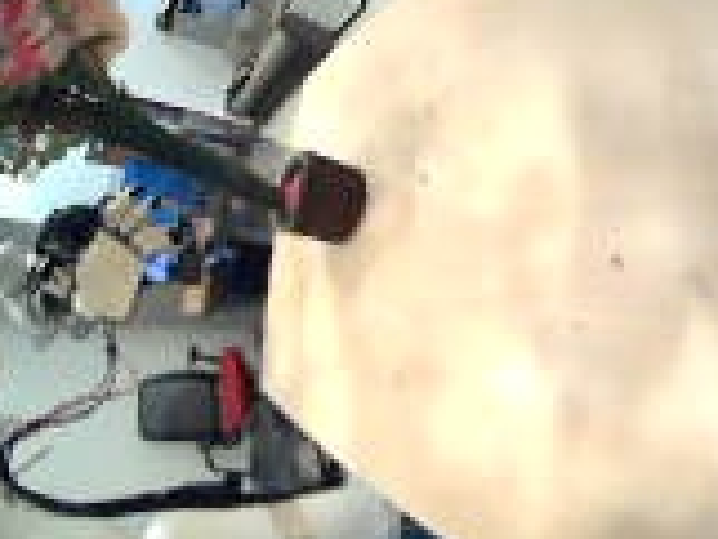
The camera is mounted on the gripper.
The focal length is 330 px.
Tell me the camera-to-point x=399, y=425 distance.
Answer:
~35.2 cm
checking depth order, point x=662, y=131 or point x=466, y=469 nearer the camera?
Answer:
Point x=662, y=131
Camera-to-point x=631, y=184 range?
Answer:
~18.0 cm
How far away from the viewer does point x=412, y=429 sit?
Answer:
~33.4 cm
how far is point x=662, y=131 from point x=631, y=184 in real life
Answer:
~4.6 cm
